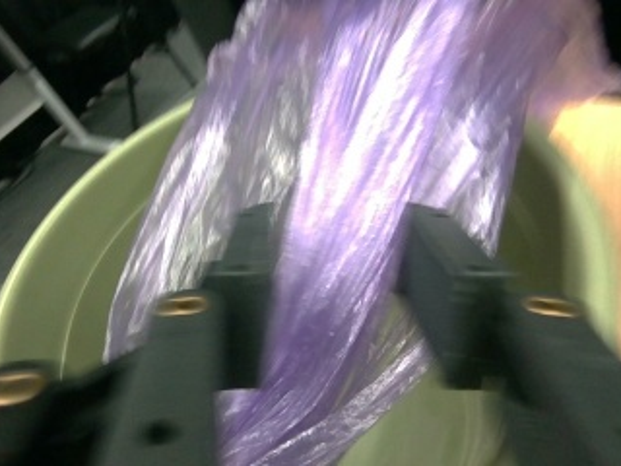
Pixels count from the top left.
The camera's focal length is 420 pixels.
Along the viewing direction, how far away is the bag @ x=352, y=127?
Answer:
0.126 m
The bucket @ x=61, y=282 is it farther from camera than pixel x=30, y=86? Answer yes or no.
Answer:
no
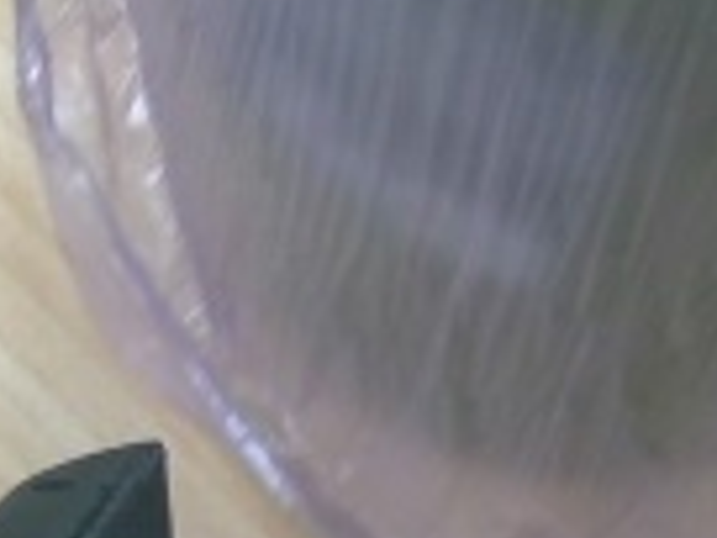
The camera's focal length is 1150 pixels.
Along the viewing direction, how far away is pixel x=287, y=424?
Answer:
0.224 m
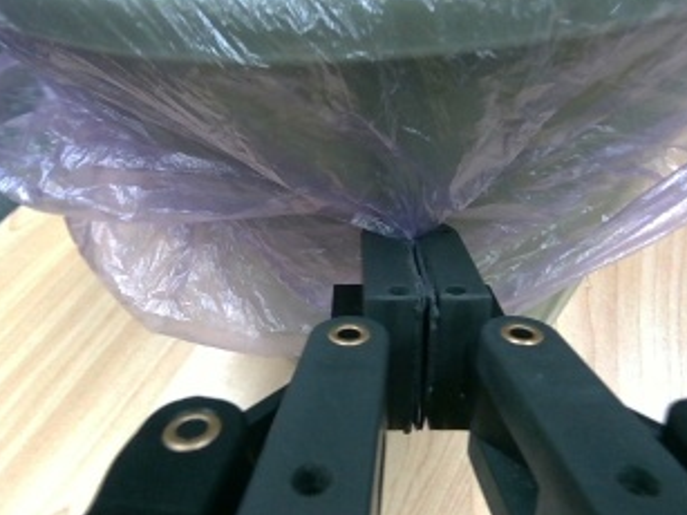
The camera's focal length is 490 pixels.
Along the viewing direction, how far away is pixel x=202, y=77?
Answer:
0.081 m
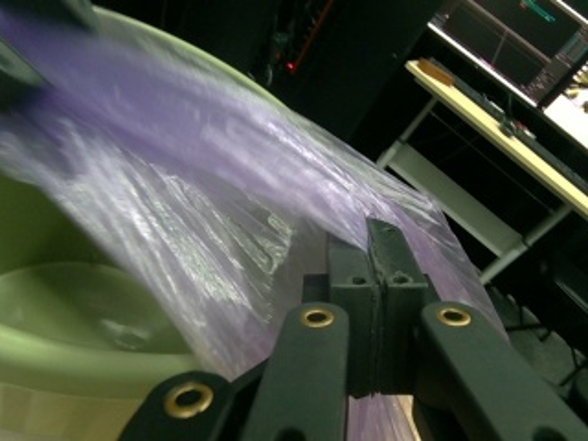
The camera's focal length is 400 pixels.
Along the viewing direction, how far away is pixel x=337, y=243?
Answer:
0.097 m
